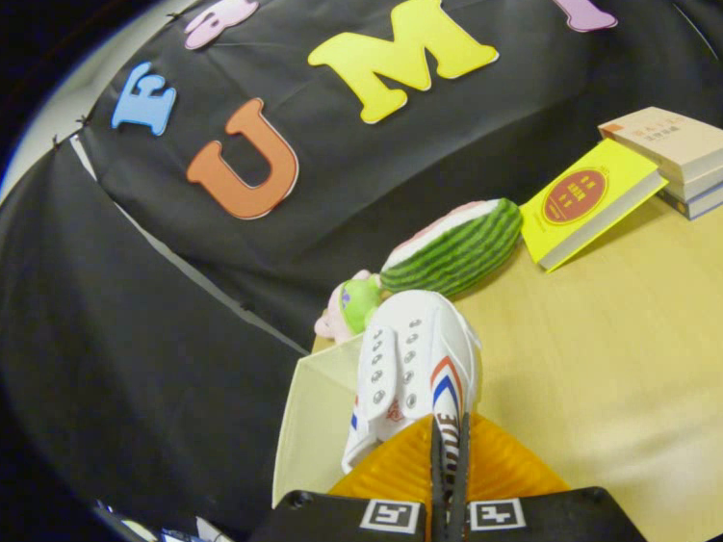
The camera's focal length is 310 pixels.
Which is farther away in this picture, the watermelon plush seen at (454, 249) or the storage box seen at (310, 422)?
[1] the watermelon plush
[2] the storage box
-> [1]
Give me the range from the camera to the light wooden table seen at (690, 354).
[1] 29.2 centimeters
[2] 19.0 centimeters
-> [2]
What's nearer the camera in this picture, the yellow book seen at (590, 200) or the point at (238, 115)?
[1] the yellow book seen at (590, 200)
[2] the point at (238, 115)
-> [1]
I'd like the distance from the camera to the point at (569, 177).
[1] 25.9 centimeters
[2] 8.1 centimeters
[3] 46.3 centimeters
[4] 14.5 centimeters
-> [3]
